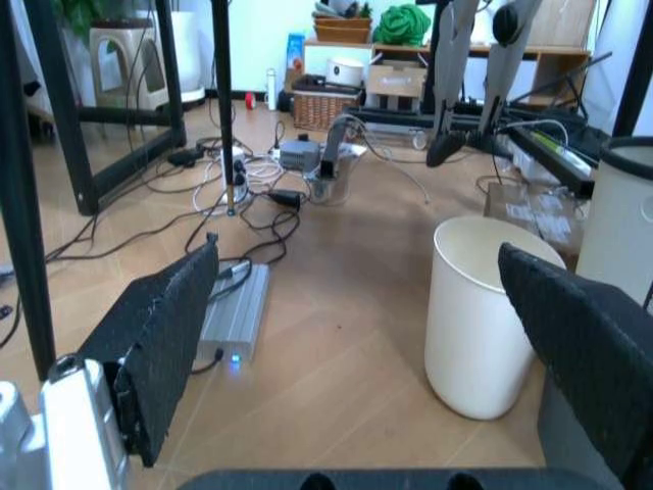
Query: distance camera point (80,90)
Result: 242.8 cm.
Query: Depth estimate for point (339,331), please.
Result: 84.2 cm.
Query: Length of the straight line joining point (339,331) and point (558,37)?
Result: 218.2 cm.
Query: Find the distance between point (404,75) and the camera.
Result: 201.3 cm.
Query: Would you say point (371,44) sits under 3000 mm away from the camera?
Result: Yes.
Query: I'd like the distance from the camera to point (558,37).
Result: 205.0 cm.
